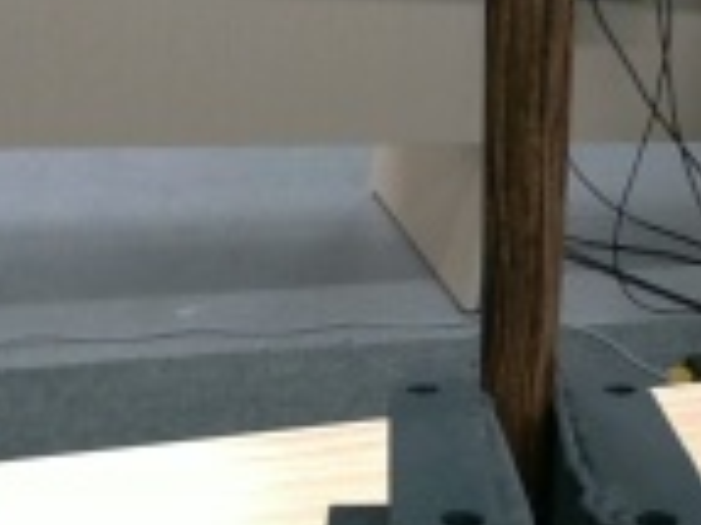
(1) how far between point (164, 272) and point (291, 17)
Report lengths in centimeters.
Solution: Around 60.8 cm, point to point.
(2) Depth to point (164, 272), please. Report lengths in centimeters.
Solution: It's 199.9 cm away.
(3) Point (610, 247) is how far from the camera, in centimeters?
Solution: 226.9 cm.
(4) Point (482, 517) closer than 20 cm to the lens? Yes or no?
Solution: Yes
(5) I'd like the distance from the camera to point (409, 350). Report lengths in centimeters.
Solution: About 182.3 cm from the camera.
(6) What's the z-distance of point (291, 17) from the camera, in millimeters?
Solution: It's roughly 1594 mm from the lens.
